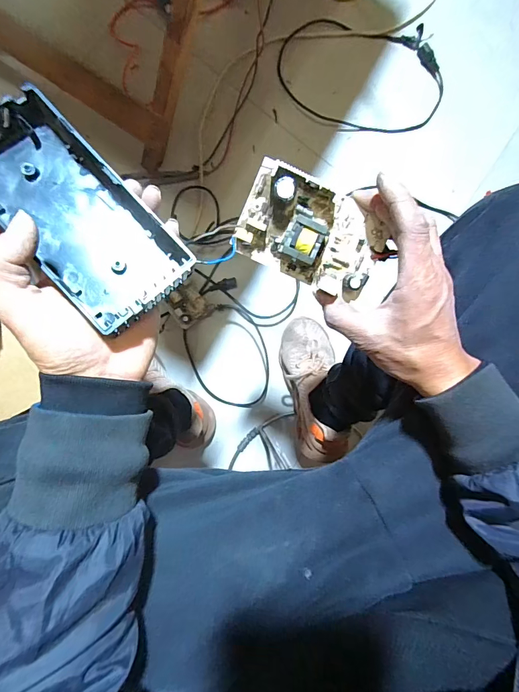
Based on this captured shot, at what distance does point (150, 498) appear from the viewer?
1.063 feet

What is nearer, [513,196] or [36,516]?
[36,516]

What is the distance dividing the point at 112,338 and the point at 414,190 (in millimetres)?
746

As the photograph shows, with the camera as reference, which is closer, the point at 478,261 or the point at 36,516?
the point at 36,516

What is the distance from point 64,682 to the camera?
0.736 feet

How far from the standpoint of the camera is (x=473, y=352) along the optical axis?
360 mm

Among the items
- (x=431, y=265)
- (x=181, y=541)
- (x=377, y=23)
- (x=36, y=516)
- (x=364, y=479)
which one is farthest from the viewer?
(x=377, y=23)

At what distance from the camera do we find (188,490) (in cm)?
33.8

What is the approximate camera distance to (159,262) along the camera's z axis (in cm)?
28.5

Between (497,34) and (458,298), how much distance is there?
2.690 feet

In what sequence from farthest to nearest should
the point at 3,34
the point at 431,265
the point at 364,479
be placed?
the point at 3,34 > the point at 364,479 > the point at 431,265

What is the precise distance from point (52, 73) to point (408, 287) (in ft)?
2.40

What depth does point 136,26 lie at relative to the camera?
28.87 inches

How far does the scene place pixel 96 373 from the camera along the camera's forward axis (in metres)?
0.26

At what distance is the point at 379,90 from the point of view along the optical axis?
2.552 feet

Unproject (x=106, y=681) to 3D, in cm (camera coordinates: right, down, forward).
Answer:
(-9.7, 21.4, 23.9)

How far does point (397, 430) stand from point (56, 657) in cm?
31.4

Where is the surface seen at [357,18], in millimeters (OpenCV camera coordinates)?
(198, -665, 760)

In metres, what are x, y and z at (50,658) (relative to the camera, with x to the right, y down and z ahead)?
(-0.125, 0.187, 0.224)

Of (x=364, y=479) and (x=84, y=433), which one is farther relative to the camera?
(x=364, y=479)

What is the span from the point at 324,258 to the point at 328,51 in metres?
0.68

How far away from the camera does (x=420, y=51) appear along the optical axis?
0.78m

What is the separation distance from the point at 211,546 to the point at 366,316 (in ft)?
0.79
